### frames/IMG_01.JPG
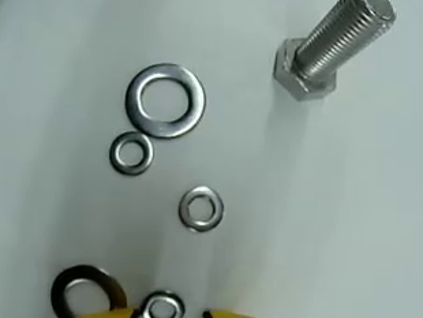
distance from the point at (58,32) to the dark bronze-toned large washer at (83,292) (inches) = 5.1
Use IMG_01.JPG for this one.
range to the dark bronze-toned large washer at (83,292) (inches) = 4.3
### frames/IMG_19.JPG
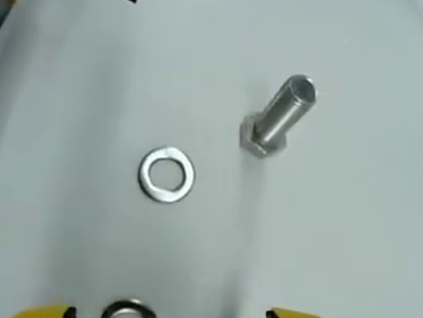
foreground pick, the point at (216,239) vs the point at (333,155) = point at (216,239)
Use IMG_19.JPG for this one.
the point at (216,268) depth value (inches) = 6.7
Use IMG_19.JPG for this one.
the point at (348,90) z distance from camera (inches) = 9.5
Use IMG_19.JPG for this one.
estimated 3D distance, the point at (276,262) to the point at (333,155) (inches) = 3.7
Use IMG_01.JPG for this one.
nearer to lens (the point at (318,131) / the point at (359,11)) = point at (359,11)
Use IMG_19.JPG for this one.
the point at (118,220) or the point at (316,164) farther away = point at (316,164)
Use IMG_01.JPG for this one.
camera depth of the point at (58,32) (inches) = 4.9
